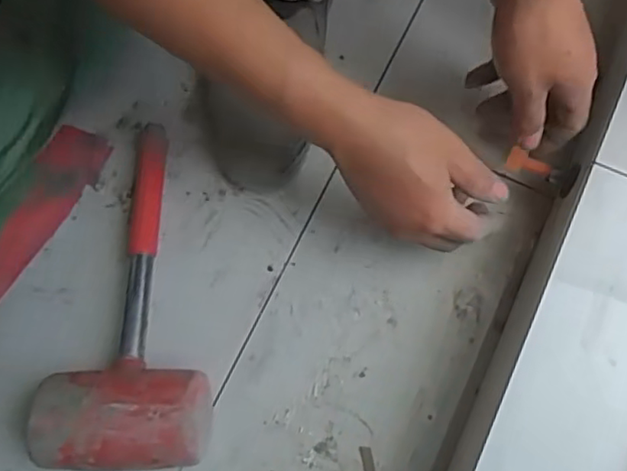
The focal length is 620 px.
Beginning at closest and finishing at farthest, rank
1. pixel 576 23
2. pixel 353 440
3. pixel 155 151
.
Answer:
pixel 576 23, pixel 353 440, pixel 155 151

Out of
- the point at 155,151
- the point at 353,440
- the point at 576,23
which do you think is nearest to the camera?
the point at 576,23

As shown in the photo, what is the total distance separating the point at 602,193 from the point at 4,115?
0.498m

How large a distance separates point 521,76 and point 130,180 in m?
0.357

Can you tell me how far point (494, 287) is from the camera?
0.529 m

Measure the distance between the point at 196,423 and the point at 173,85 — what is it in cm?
32.3

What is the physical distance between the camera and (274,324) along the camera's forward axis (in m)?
0.530

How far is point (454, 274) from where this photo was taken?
20.95 inches

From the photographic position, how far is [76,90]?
58.0cm

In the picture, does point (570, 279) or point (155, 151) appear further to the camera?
point (155, 151)

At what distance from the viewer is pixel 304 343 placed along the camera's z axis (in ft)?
1.715

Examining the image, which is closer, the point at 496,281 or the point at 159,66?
the point at 496,281

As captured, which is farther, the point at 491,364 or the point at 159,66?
the point at 159,66

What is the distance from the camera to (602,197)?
1.518ft

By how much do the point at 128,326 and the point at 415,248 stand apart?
0.249 metres

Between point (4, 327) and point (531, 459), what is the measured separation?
0.437 meters

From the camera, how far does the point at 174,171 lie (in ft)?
1.893

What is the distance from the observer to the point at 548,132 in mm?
495

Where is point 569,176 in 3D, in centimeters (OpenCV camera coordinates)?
(21.4, -5.0, 50.8)

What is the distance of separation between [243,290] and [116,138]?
0.196 m

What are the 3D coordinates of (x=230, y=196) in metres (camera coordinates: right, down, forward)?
(-0.076, -0.036, 0.566)

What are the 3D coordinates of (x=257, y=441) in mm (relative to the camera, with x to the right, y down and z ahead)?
(-45, 166, 502)

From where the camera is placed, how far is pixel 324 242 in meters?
0.548
